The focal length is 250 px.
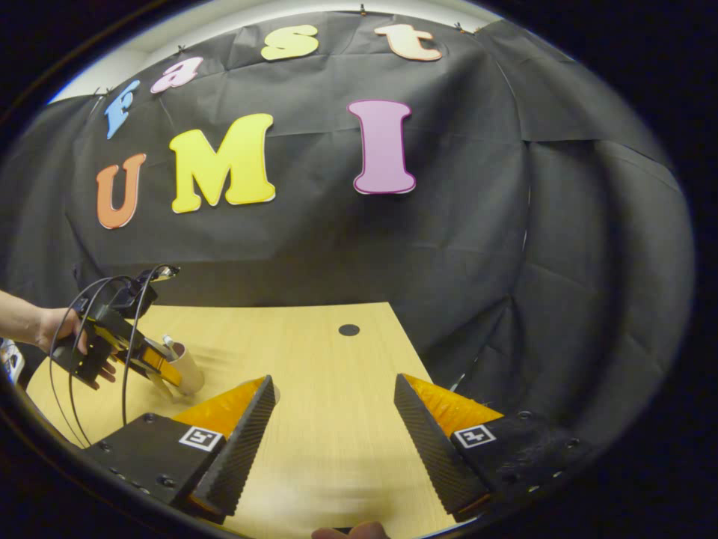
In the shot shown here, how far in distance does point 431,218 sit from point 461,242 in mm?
130

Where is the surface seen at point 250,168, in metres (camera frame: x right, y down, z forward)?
(-0.307, -0.339, 0.596)

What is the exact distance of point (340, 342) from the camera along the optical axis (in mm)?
561

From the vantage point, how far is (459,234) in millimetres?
681

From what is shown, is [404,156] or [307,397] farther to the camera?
[404,156]

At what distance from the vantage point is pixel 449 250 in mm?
697

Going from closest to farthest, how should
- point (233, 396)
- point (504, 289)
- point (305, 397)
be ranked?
1. point (233, 396)
2. point (305, 397)
3. point (504, 289)

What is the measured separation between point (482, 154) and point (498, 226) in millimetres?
264

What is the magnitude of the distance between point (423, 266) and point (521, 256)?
1.183 feet

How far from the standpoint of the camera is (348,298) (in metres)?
0.742

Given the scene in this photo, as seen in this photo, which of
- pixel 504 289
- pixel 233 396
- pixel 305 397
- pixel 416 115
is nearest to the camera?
pixel 233 396

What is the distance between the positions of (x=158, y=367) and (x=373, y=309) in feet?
1.951

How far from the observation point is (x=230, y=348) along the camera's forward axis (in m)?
0.496

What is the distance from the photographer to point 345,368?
470mm

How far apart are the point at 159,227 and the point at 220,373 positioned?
1.922ft

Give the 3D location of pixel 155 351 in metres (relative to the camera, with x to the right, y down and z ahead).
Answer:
(-0.331, 0.153, 0.268)

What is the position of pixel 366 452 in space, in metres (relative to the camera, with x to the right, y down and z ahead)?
(0.021, 0.316, 0.266)

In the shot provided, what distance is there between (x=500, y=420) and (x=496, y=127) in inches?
35.33

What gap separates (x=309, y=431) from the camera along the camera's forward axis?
303 mm

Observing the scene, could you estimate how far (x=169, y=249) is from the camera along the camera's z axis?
0.612 metres

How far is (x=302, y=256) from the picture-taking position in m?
0.685

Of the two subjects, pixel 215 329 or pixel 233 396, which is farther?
pixel 215 329
